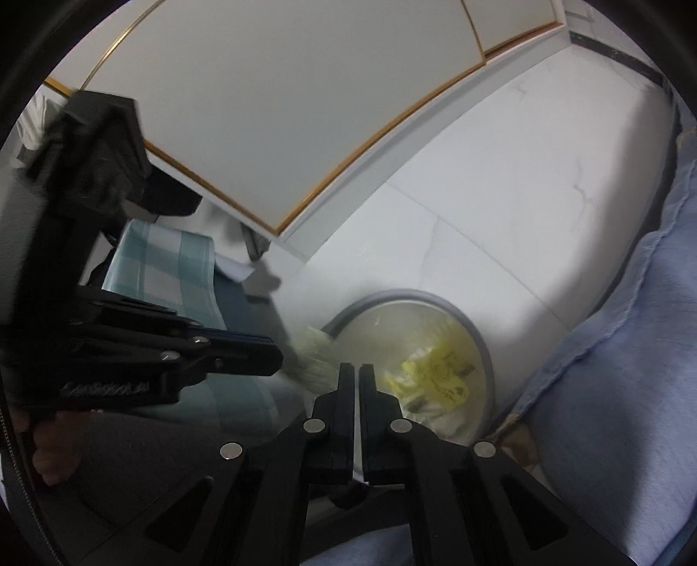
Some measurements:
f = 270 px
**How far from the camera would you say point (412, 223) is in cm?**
I'd estimate 60.4 cm.

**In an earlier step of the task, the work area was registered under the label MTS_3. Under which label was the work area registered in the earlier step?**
The label MTS_3.

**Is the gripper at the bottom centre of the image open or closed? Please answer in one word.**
Closed

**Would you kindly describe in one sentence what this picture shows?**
The picture shows a round container with yellow items inside on a pale marbled floor, with black grippers in the foreground, white panels with golden-brown edges behind, and blue fabric on the right.

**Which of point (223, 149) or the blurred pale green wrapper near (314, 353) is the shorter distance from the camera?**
The blurred pale green wrapper near (314, 353) is closer.

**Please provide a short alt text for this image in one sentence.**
Two black grippers are positioned near a round bin containing yellow material on a white tiled floor.

